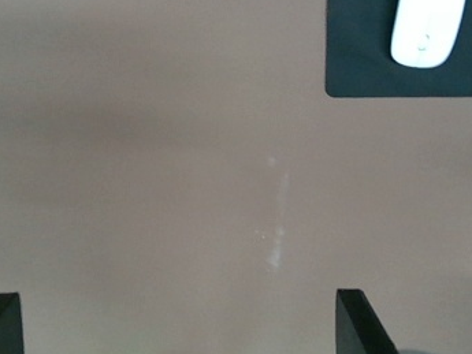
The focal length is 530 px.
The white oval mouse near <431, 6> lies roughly 42.0 cm from the fingertips.
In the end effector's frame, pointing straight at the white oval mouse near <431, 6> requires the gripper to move up.
